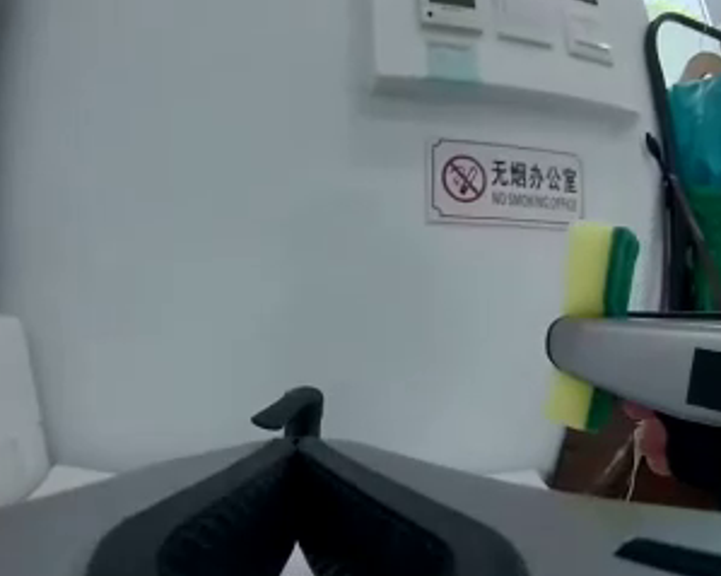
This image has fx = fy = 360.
The scrubber near (587, 268) has a depth from the camera of 14.3 centimetres.
Seen from the camera, pixel (88, 324) lies at a depth of 41.5 centimetres.
The z-distance from the camera to pixel (500, 153) is 49.8 centimetres.
Pixel (372, 302) is at a depth of 48.4 centimetres.
Pixel (459, 225) has a depth from the camera of 49.6 centimetres.
A straight line from pixel (372, 302) to the scrubber near (587, 268) would be 35.1 centimetres long.
Relative to the camera, pixel (582, 468) sits at a depth of 50.7 centimetres.
